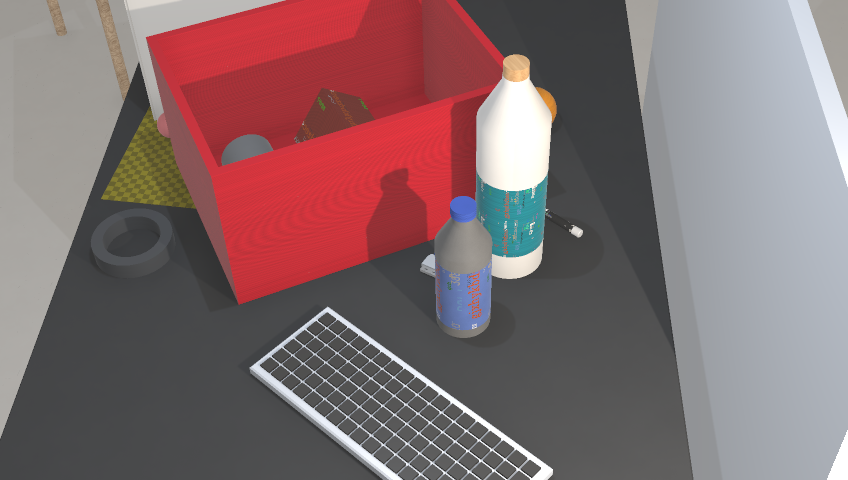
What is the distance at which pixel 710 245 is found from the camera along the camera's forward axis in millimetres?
1544

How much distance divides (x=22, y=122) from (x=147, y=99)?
125.7 centimetres

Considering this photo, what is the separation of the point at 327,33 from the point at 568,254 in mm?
457

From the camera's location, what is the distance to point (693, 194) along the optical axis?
1.672 meters

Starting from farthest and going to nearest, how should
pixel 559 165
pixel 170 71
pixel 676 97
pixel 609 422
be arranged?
pixel 676 97 → pixel 559 165 → pixel 170 71 → pixel 609 422

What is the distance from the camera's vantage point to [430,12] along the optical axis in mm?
1585

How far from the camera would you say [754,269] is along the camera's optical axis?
1296mm

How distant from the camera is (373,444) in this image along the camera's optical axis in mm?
1261

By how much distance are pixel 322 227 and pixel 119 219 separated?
0.304m

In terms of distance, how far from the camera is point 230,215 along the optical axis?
1328 millimetres

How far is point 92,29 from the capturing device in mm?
3122

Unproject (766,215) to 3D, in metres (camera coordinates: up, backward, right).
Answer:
(0.027, -1.245, 0.379)

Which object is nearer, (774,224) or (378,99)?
(774,224)

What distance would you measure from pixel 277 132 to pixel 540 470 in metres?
0.679

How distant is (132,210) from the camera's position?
1.527m

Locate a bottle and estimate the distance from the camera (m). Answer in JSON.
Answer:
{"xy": [513, 170], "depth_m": 1.319}

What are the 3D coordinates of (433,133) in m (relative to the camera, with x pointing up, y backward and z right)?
(0.130, -1.378, 0.012)

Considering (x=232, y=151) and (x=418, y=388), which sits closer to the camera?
(x=418, y=388)
